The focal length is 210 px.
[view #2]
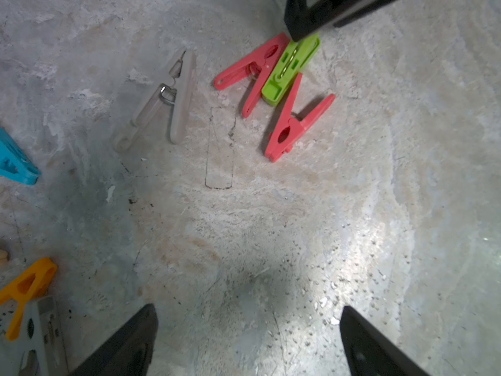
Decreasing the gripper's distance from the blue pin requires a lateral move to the left.
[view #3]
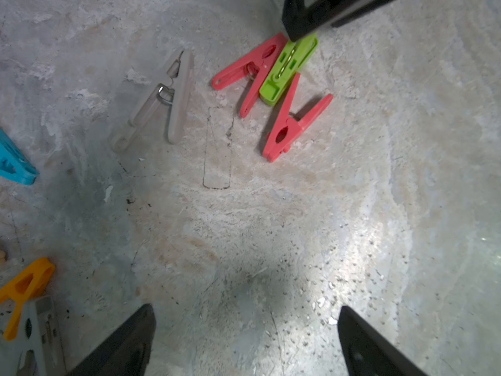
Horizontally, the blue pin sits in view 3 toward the left.
